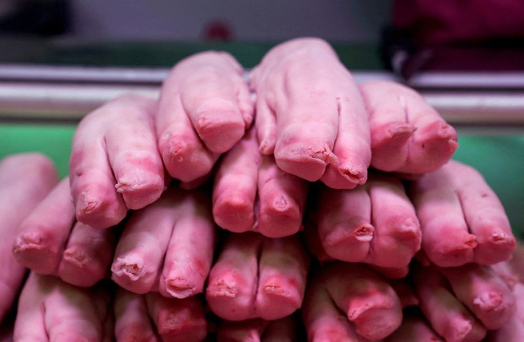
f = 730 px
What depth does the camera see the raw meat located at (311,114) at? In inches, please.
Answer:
18.6
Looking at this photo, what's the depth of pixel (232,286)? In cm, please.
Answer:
47.6
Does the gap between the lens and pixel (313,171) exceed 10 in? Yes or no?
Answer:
yes
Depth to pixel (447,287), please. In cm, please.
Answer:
52.2
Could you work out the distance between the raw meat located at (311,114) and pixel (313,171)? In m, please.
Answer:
0.043
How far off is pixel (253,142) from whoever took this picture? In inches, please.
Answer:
20.5
